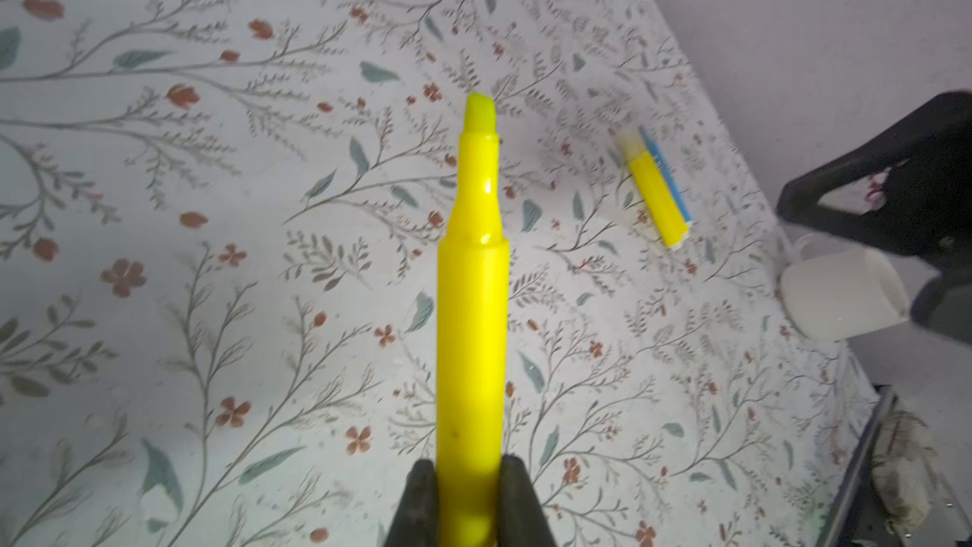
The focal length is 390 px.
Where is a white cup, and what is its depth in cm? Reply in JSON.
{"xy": [841, 292], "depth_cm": 43.1}
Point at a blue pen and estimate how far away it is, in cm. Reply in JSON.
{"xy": [651, 146], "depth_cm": 42.2}
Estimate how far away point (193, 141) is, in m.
0.219
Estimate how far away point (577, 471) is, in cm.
25.9
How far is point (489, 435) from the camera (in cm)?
7.9
